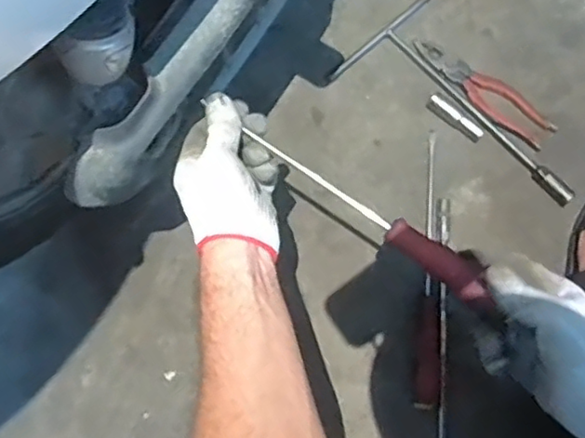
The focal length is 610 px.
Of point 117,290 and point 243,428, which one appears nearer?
point 243,428

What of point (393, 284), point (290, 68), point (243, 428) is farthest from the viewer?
point (290, 68)

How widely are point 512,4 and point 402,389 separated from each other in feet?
1.626

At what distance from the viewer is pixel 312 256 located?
711 millimetres

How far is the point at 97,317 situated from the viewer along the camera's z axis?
28.59 inches

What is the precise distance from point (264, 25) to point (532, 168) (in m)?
0.366

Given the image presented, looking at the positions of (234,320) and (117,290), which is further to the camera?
(117,290)

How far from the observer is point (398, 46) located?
747 millimetres

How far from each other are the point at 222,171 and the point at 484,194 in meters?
0.372

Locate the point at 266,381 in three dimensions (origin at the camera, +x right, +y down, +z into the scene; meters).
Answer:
(-0.015, 0.099, 0.392)

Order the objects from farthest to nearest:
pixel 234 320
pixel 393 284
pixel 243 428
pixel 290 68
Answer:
pixel 290 68, pixel 393 284, pixel 234 320, pixel 243 428

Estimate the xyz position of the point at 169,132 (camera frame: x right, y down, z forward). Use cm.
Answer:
(-10.1, -7.3, 50.8)

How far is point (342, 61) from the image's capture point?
29.90 inches

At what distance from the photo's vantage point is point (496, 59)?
732mm

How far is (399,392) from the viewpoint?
0.673 metres

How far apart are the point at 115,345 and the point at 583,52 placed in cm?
66.2

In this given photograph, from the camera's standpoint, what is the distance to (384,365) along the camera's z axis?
2.237 ft

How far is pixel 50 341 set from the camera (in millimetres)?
722

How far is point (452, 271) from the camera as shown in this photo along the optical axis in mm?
465

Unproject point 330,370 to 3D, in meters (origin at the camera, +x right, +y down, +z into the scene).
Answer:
(0.043, 0.163, 0.690)

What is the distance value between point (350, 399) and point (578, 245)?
0.301m

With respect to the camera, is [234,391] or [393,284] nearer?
[234,391]

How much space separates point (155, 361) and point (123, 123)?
1.121ft
